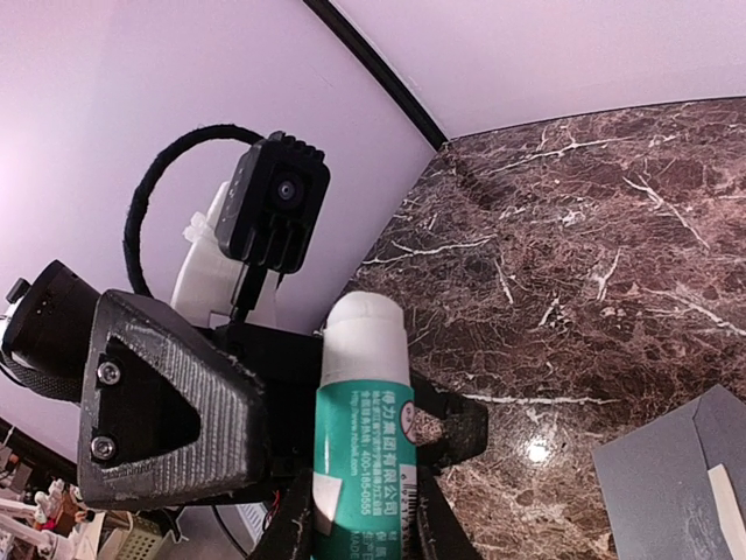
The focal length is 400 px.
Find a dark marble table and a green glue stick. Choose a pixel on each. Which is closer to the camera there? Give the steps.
Dark marble table: at (606, 235), depth ~ 40.8 cm
Green glue stick: at (363, 434), depth ~ 7.8 cm
Compare the depths: 7.8 < 40.8
Closer to the camera: green glue stick
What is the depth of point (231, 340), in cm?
14.0
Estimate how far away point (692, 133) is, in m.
0.38
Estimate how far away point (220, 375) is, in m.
0.07
